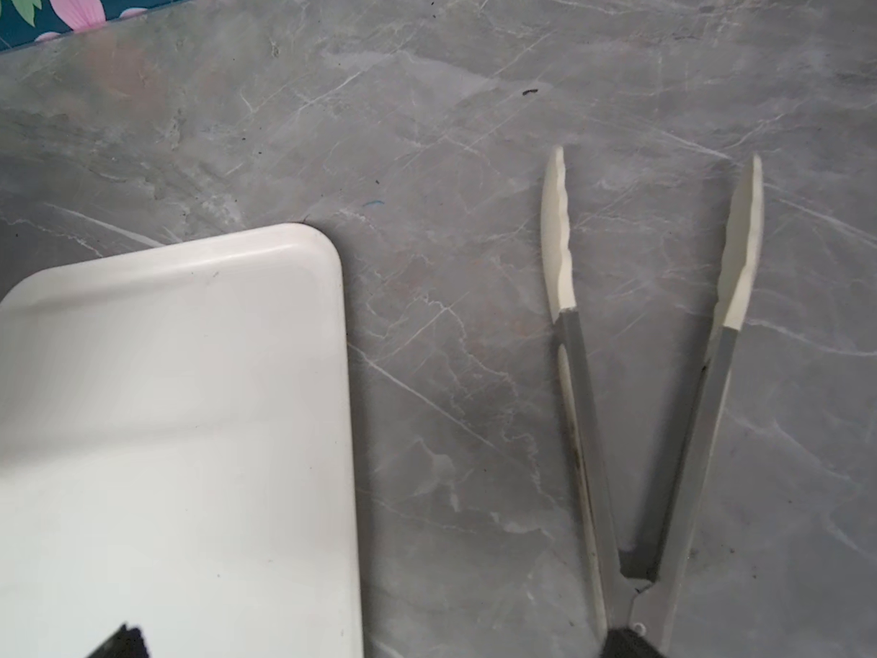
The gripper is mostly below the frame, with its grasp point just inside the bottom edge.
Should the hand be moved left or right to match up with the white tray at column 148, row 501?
left
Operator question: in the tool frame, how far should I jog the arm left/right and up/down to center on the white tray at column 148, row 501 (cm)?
left 11.2, down 7.8
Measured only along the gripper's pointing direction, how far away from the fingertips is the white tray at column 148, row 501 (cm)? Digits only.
13.5
